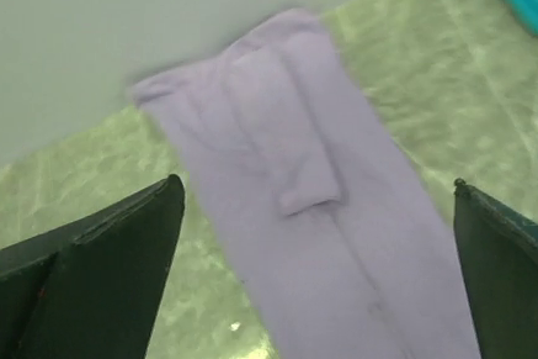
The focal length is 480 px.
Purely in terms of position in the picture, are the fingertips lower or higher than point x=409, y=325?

higher

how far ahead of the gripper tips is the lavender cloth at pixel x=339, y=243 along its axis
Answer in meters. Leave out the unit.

0.146

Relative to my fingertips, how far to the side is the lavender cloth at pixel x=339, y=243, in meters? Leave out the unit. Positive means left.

-0.008

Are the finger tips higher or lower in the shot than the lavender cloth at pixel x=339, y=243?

higher

